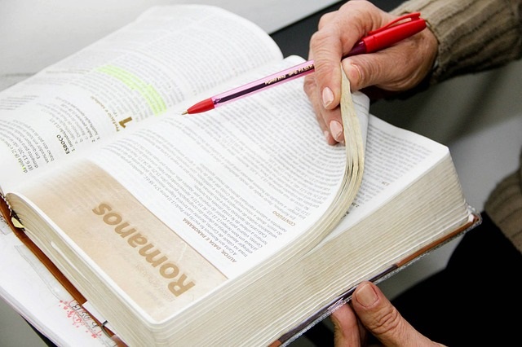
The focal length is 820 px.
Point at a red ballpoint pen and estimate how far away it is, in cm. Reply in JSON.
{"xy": [307, 68], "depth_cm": 43.3}
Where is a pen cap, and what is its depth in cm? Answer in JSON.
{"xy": [394, 32], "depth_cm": 45.4}
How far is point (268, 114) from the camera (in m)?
0.435
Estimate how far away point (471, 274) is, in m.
0.530
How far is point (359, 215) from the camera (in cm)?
38.0
